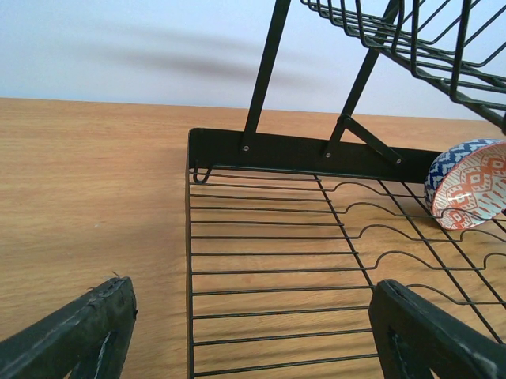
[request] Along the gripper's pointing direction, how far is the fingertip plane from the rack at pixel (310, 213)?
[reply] Looks like 229 millimetres.
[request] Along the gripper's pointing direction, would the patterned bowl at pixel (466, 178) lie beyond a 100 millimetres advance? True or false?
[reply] true
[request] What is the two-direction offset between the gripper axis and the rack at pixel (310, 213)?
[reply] The gripper should go 63 millimetres right and 106 millimetres down.
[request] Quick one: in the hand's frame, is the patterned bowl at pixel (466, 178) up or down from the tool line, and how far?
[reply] Shift 71 millimetres down.
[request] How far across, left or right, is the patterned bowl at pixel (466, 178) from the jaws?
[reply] 241 millimetres right, approximately.
